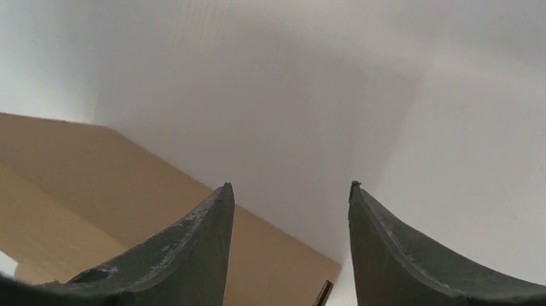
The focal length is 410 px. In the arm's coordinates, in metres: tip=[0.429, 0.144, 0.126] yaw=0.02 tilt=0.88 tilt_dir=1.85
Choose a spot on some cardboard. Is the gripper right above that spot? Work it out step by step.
Cardboard: at (63, 193)
Going straight down, the gripper lands at: (345, 167)
Offset right in the picture ≈ -0.105 m
Offset up in the picture ≈ -0.004 m
Picture right, in the arm's axes = (cos(yaw), sin(yaw)) = (cos(0.02), sin(0.02)) = (1.000, 0.020)
Picture up, in the arm's axes = (-sin(yaw), cos(yaw)) = (-0.020, 1.000)
Move = offset right × picture right + offset up × picture up = -0.105 × (1.000, 0.020) + (-0.004) × (-0.020, 1.000) = (-0.105, -0.006) m
Goal = tip + move = (0.429, 0.144) + (-0.105, -0.006) = (0.324, 0.138) m
Distance to move = √((-0.105)² + (-0.006)²) = 0.105 m
Lined up (within 0.02 m)? 0.105 ≥ 0.02, so no
